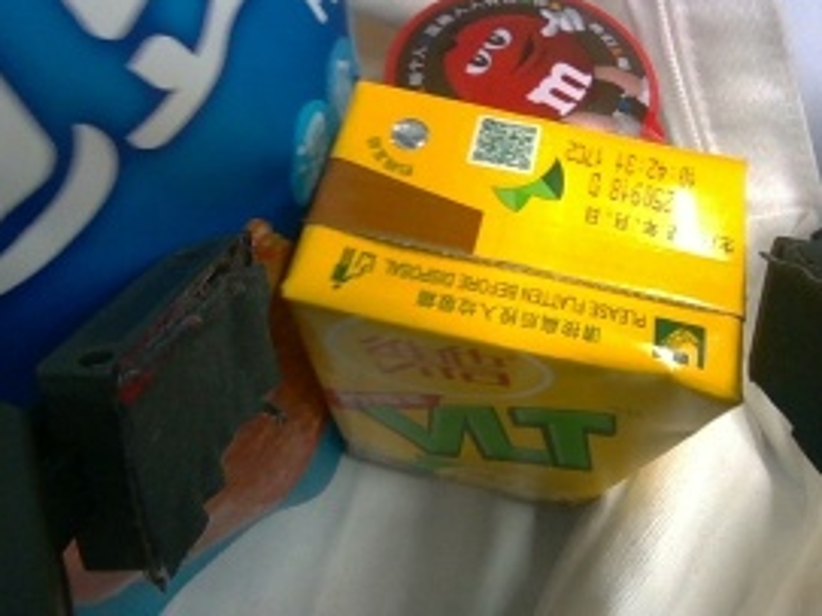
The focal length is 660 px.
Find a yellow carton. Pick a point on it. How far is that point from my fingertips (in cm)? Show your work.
Where the fingertips would meet: at (505, 264), depth ≈ 11.2 cm
Yellow carton: at (514, 286), depth ≈ 9.0 cm
Ahead = object depth - fingertip depth = 9.0 - 11.2 = -2.2 cm
Right of the fingertips ≈ -0.1 cm
Down from the fingertips ≈ 0.3 cm
Straight-line distance = sqrt(ahead^2 + right^2 + down^2) = sqrt((-2.2)^2 + (-0.1)^2 + 0.3^2) = 2.2 cm
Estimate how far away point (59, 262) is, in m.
0.066
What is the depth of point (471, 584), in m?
0.167
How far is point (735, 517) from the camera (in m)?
0.147
